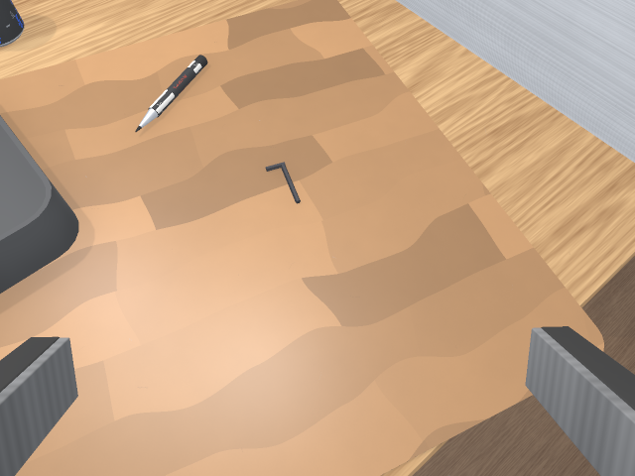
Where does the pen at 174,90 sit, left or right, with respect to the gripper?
Left.
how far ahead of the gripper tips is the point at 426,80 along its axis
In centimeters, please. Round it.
About 38 cm.
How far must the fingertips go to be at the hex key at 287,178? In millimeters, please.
About 295 mm.
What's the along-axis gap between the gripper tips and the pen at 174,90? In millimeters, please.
About 361 mm.
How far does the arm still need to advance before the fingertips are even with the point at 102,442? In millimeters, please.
About 157 mm.
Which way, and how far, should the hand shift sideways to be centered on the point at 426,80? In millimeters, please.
Right: 121 mm.
